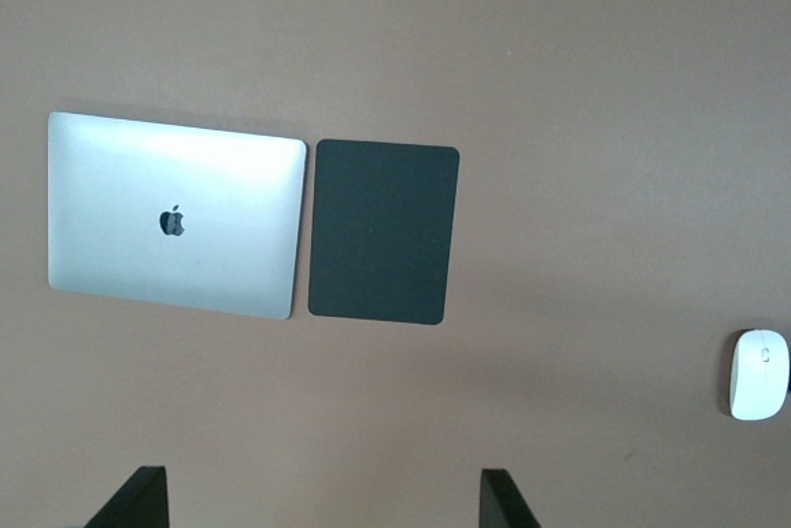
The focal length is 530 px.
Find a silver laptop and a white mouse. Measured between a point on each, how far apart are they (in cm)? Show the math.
Silver laptop: pixel (174, 214), depth ≈ 62.8 cm
White mouse: pixel (758, 377), depth ≈ 61.2 cm
Gap across the image ≈ 70.9 cm
Depth gap = 62.8 - 61.2 = 1.6 cm
Total distance = √(gap across the image² + depth gap²) = √(70.9² + 1.6²) = 70.9 cm
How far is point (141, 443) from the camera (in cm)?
69.6
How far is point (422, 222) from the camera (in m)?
0.620
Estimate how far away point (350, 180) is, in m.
0.615
